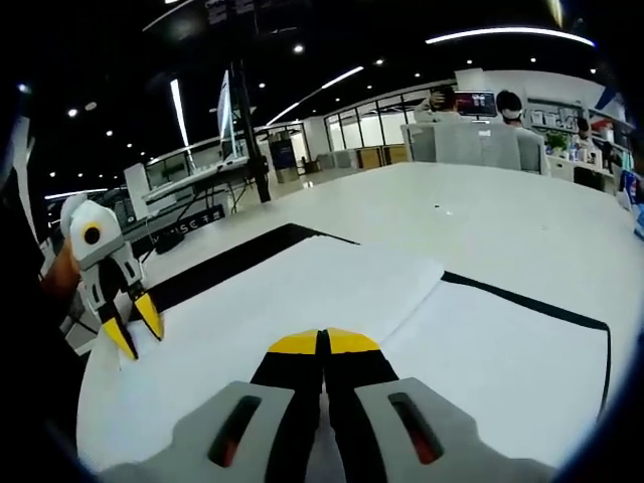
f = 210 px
is the spot at pixel (265,271) behind the spot at pixel (374,91) depth-wise no
is the spot at pixel (455,174) behind the spot at pixel (362,133) depth-wise no
is the spot at pixel (183,89) behind the spot at pixel (317,209) depth-wise yes
Distance of the spot at pixel (441,126) from camera < 70 inches? yes
How far apart are the spot at pixel (183,89) and the spot at pixel (317,209) in real space, point to point in inches? approx. 161 inches
